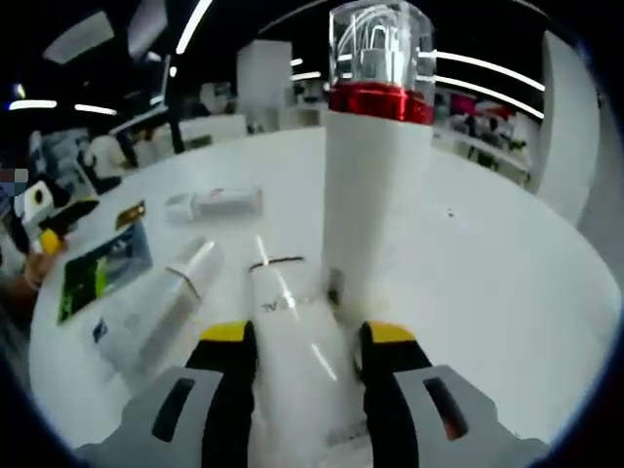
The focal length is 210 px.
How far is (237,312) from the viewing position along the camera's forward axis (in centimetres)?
12.9

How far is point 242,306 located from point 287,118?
3.761m

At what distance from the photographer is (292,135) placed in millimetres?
672

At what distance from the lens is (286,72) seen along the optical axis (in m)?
3.488

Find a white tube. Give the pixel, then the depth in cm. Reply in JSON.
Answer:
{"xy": [214, 203], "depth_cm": 21.6}

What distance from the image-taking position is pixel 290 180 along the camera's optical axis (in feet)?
1.028

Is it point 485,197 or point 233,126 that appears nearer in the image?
point 485,197

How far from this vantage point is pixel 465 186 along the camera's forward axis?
0.338 metres

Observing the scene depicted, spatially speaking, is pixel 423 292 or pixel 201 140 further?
pixel 201 140

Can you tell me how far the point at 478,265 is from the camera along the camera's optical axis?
6.28 inches

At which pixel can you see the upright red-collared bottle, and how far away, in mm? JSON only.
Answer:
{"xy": [375, 175], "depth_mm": 75}

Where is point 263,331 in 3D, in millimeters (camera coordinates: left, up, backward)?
(25, -53, -99)

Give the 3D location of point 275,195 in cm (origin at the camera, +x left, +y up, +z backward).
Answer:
(4.6, 5.0, -27.2)

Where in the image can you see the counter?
(487,273)

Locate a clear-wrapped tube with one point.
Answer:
(175, 292)

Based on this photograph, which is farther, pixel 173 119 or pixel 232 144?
pixel 173 119

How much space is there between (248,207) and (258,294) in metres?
0.131

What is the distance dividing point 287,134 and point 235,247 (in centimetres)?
63.5

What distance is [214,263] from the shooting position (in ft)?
0.509

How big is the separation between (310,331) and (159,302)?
99 mm

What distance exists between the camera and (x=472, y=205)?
26.9cm
